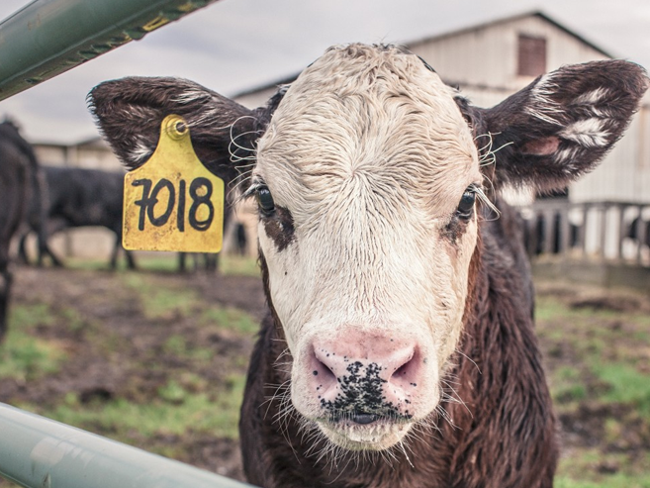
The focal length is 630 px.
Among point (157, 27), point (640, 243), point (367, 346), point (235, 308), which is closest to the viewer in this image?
point (157, 27)

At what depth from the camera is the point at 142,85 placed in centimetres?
202

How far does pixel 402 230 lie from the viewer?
1.61 m

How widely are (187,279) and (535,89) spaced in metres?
10.5

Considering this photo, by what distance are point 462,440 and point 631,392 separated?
149 inches

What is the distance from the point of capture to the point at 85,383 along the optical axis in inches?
219

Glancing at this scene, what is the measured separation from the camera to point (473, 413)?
201 centimetres

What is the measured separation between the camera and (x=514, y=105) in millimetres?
2073

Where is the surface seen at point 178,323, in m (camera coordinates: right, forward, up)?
(-1.87, 8.08, -1.01)

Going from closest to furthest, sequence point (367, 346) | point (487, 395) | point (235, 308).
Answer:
point (367, 346) < point (487, 395) < point (235, 308)

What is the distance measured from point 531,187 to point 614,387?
12.3 feet

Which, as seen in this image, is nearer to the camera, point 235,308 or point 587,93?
point 587,93

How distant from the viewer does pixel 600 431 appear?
179 inches

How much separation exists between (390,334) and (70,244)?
19522mm

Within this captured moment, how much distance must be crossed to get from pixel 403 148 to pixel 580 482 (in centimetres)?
291

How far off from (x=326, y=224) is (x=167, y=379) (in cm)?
458

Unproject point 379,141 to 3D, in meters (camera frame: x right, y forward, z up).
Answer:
(0.15, 1.77, 0.29)

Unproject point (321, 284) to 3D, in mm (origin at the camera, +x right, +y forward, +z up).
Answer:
(-10, 1541, -99)

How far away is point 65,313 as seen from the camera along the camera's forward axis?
828 centimetres

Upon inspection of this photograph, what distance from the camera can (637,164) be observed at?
68.2 ft

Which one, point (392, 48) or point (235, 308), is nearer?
point (392, 48)

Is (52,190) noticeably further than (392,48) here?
Yes

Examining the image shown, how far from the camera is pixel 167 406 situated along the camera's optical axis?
16.7 feet
